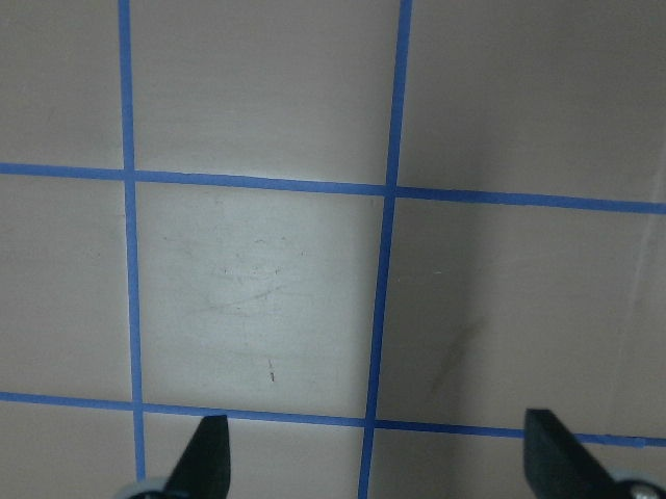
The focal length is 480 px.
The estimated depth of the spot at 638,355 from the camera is 47 cm.
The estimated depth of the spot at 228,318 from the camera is 47 cm.
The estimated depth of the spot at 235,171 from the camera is 44 cm.
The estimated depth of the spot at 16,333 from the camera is 48 cm.
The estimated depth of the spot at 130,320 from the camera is 48 cm.
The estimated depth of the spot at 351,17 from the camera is 41 cm.
